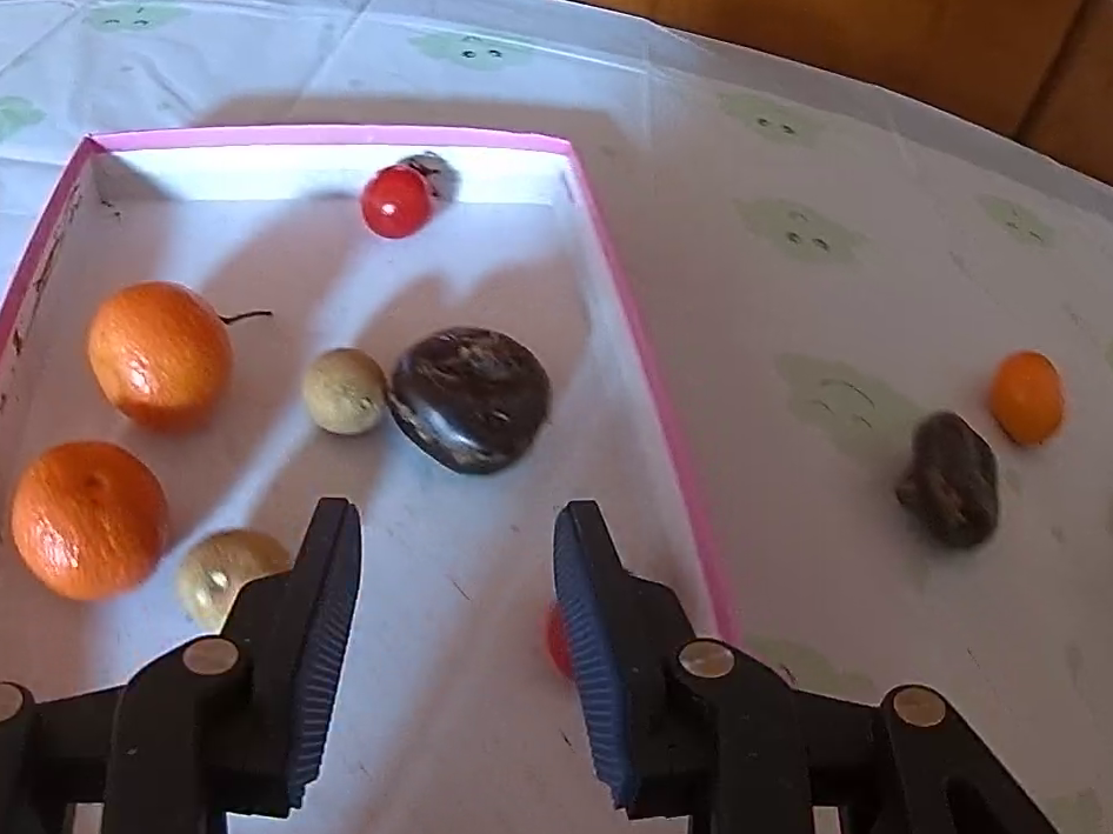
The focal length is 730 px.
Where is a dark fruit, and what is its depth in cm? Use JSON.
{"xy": [468, 392], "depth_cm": 18.8}
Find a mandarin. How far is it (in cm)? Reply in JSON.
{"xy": [90, 508], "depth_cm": 14.1}
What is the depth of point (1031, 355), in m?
0.229
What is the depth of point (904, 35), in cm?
40.6
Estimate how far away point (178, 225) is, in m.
0.252
